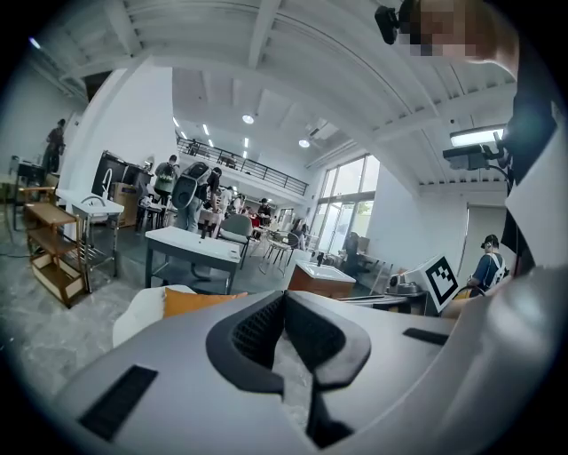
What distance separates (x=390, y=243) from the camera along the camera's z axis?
273.2cm

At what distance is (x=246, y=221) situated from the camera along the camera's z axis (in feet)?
5.87

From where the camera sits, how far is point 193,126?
518.5 cm

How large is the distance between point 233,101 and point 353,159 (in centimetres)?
585.9

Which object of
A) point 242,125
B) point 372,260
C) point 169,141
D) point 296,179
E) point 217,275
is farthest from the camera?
point 296,179

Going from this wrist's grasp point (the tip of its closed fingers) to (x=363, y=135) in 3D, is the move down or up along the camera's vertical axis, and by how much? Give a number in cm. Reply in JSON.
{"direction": "up", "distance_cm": 135.8}

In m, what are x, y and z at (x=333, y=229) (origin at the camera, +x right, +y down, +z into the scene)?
(2.032, 0.248, 5.226)

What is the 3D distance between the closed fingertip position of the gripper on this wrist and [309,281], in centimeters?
120.0

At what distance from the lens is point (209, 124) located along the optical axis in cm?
508.4

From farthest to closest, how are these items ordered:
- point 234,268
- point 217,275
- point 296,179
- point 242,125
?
point 296,179, point 242,125, point 217,275, point 234,268

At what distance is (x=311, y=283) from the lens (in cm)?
114.5

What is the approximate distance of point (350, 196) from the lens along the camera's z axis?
187.40 inches

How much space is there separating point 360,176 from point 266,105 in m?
4.93

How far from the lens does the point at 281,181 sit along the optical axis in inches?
272.63

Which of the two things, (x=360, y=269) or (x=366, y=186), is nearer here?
(x=360, y=269)

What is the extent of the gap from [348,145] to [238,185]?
17.397 feet

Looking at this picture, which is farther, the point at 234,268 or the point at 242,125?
the point at 242,125

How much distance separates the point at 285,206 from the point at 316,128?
4213 mm

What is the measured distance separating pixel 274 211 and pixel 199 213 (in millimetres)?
5812

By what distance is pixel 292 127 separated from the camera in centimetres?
555.3

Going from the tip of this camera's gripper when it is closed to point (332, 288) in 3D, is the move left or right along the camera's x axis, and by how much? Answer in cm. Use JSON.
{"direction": "right", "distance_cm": 48.1}

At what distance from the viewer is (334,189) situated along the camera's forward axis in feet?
19.42

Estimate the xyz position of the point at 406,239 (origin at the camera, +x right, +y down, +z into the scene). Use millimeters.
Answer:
(2781, 358, 2376)

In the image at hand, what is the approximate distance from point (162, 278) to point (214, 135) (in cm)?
744.1

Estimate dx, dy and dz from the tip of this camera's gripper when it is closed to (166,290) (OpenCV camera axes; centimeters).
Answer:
(-72.8, 35.9, 51.6)

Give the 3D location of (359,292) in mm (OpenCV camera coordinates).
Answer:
(1569, 1414, 2346)

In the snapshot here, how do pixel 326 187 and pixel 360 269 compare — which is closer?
pixel 360 269
